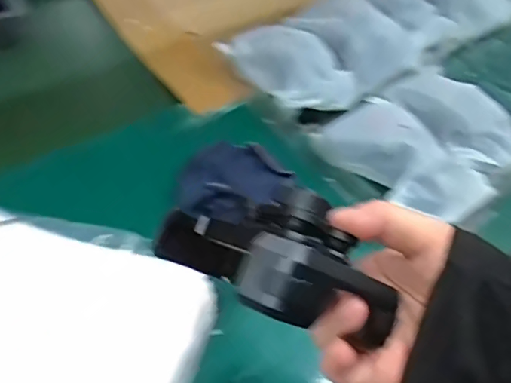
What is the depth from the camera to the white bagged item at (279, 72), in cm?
54.4
